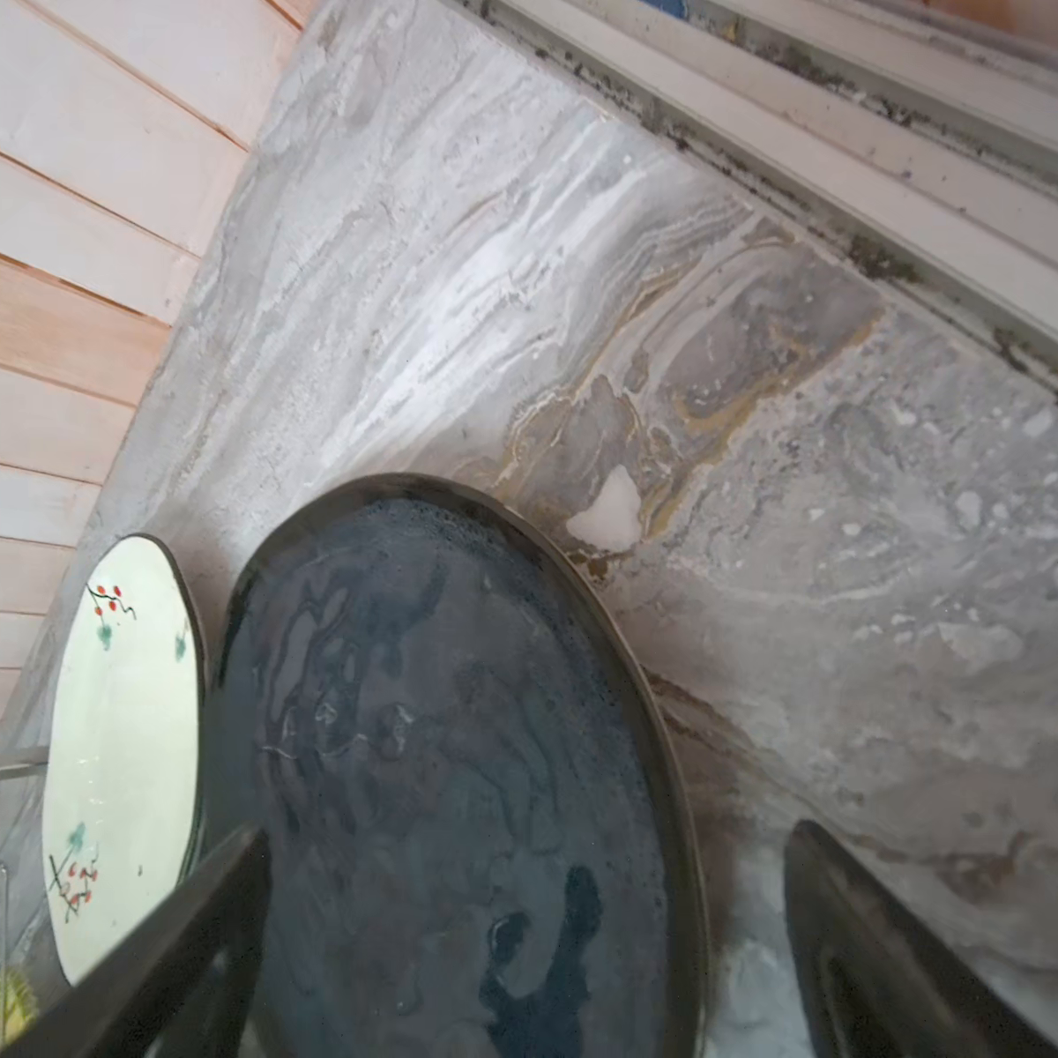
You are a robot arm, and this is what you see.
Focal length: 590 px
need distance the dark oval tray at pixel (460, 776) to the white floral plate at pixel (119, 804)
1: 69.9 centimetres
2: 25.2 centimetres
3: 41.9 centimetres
2: 25.2 centimetres
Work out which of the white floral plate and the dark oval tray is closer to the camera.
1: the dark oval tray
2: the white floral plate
1: the dark oval tray
